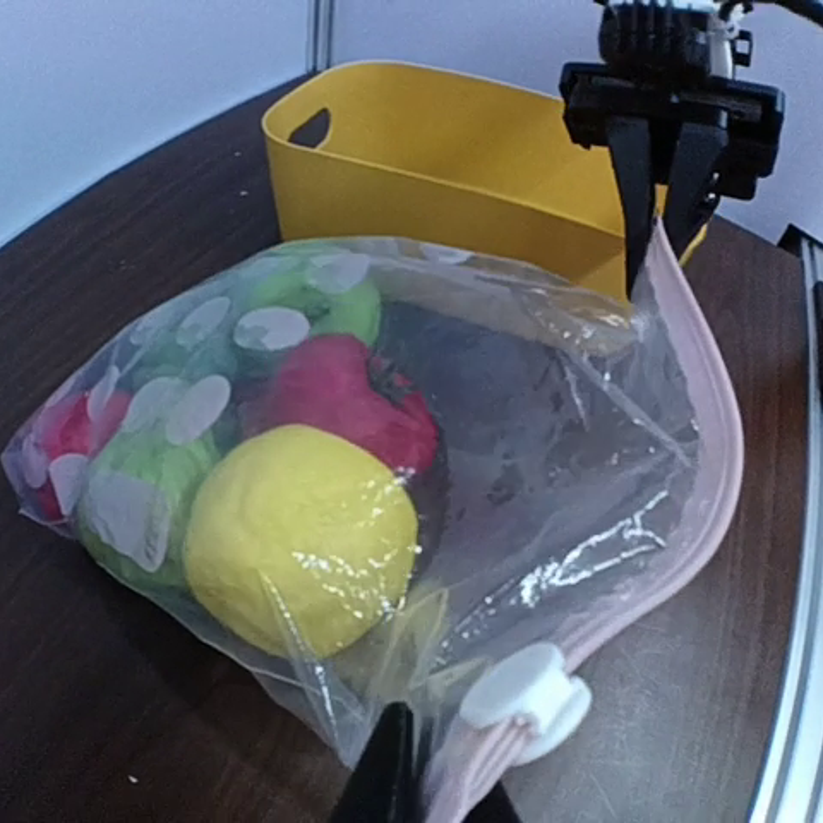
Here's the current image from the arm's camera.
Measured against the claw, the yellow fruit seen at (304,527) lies left.
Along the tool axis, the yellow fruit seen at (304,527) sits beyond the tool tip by 3.4 inches.
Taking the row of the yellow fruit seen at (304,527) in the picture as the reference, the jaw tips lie below it.
